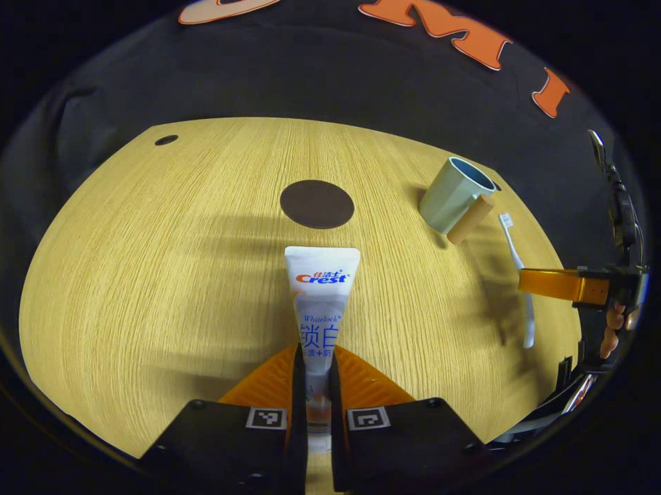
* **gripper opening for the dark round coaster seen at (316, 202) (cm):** 9.9
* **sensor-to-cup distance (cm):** 22.4
